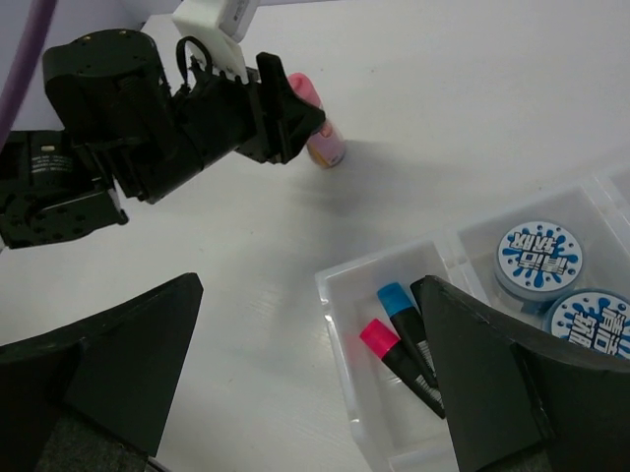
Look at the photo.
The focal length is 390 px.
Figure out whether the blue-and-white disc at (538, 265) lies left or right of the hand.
right

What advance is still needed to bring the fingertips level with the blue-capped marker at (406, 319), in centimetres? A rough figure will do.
about 9 centimetres

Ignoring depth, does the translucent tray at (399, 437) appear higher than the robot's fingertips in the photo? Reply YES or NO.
NO

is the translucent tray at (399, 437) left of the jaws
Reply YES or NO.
NO

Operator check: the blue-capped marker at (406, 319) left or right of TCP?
right

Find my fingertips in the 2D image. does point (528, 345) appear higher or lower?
lower

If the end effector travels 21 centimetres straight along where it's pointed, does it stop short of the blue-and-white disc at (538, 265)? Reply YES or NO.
NO

